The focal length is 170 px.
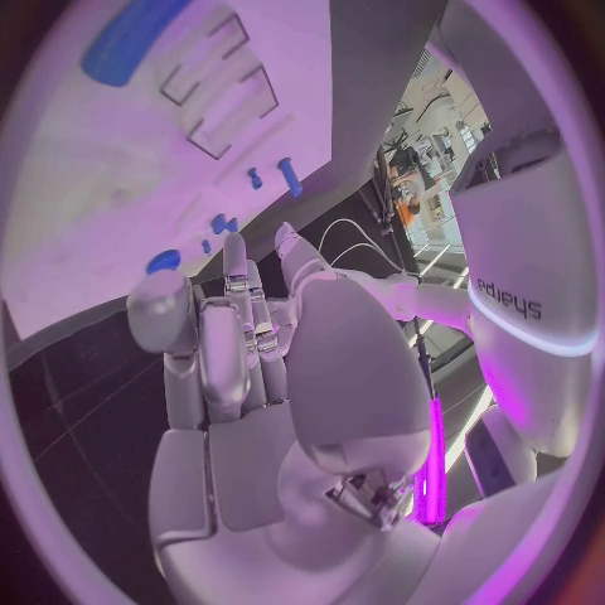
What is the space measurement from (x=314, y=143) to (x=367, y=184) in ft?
2.081

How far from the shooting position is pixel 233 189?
0.642 feet

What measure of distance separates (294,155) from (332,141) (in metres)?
0.074

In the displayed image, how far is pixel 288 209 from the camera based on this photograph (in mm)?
403

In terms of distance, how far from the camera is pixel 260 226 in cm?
38.9

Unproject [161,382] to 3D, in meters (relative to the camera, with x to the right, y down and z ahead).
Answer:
(-0.609, 0.294, 0.588)

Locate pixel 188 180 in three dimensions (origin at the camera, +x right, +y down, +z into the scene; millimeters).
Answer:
(-111, -99, 135)

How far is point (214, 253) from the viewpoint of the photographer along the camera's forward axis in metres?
0.354

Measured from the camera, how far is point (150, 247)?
0.173 m

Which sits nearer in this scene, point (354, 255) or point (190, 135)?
point (190, 135)

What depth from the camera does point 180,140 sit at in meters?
0.093

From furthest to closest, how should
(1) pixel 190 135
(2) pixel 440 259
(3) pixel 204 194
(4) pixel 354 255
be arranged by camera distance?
1. (2) pixel 440 259
2. (4) pixel 354 255
3. (3) pixel 204 194
4. (1) pixel 190 135

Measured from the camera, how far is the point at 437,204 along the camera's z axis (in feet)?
8.356

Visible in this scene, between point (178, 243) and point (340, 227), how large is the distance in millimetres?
641

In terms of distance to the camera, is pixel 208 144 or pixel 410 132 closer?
pixel 208 144

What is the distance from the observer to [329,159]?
10.77 inches

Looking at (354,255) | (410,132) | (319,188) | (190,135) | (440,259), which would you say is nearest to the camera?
(190,135)

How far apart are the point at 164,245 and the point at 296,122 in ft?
0.715

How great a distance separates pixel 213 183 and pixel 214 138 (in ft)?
0.241

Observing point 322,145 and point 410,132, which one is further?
point 410,132

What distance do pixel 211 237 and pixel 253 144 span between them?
0.171 meters

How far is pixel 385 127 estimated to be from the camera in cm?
24.2

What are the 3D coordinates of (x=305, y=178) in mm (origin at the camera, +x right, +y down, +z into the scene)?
(18, -194, 298)
